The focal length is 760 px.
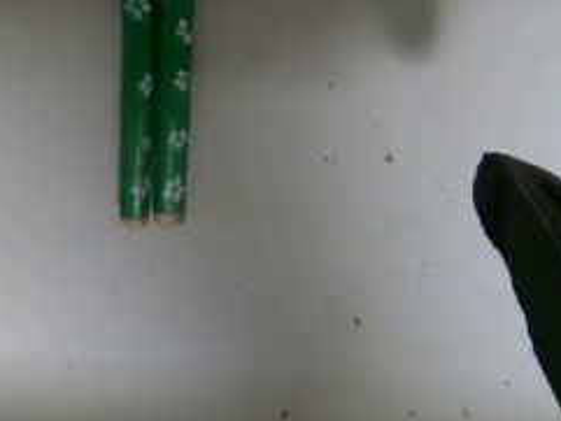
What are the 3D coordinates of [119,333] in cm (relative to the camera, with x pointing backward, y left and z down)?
(-18.2, 3.9, 3.0)

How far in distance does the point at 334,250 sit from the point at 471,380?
0.053m

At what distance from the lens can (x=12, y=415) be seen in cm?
19.1

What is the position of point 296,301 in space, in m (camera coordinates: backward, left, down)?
(-0.182, -0.003, 0.021)

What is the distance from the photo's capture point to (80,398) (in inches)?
7.51

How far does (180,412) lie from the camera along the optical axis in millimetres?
196

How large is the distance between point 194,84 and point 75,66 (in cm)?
2.5

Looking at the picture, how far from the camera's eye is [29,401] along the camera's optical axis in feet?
0.622

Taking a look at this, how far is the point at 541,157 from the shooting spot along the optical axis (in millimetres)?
172

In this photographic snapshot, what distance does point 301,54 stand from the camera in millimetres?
155

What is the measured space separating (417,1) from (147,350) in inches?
3.97

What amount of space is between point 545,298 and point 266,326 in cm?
8.5

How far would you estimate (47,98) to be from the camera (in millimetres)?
152

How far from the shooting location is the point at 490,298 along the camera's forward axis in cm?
18.8

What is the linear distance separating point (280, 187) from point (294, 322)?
36mm

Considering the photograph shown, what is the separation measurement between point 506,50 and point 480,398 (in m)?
0.090

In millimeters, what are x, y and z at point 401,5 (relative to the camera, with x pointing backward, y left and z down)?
(-151, -22, -39)

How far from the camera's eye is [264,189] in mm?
168
